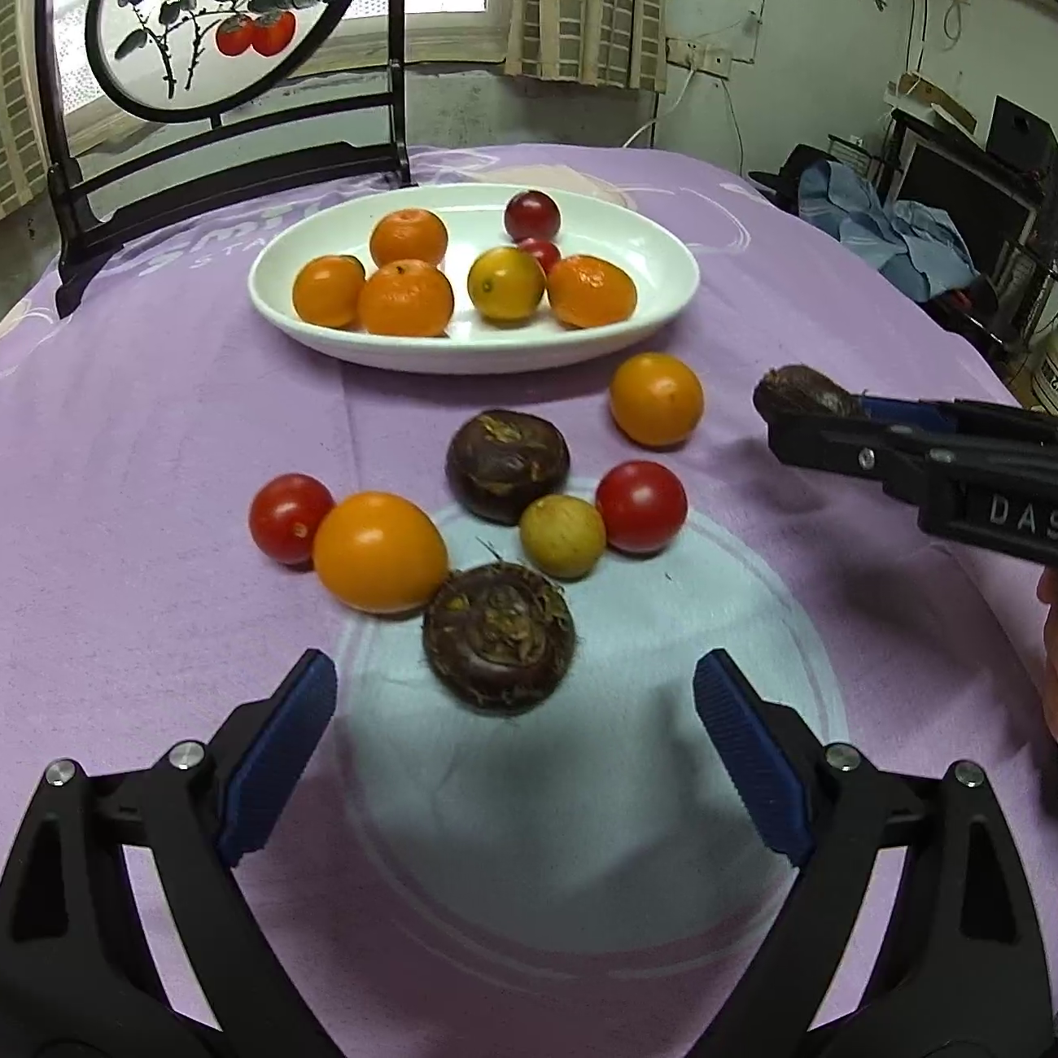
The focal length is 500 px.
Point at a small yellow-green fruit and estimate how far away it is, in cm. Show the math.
Location: (563, 535)
Edge pixels: (520, 538), (605, 538)
Size in the image = 605 - 520 = 85 px
Physical size ≈ 2.6 cm
Depth = focal length * physical size / size in the image = 500 * 2.6 / 85 = 15.3 cm
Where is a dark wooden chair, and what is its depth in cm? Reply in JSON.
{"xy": [221, 172], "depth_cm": 32.7}
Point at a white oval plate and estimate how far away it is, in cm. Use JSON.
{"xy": [669, 245], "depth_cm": 26.9}
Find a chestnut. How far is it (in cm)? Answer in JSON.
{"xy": [799, 389], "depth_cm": 14.4}
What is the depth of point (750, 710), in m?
0.085
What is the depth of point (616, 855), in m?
0.106
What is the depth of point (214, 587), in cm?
14.6
